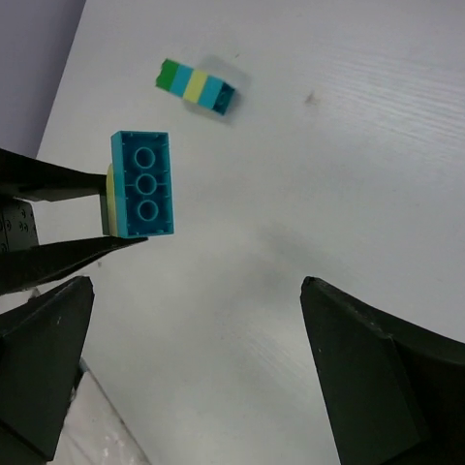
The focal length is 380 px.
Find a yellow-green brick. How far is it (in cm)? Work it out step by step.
Location: (197, 81)
Opposite edges: (189, 101), (202, 71)
Span in the image = sqrt((202 - 189)**2 + (101 - 71)**2) = 33 px
Physical span ~ 3.3 cm
Distance = focal length * physical span / span in the image = 380 * 3.3 / 33 = 38.0 cm
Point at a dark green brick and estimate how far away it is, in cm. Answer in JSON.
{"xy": [170, 67], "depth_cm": 40.6}
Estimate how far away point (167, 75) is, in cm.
40.8
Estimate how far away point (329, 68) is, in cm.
33.6
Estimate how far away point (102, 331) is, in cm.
53.0
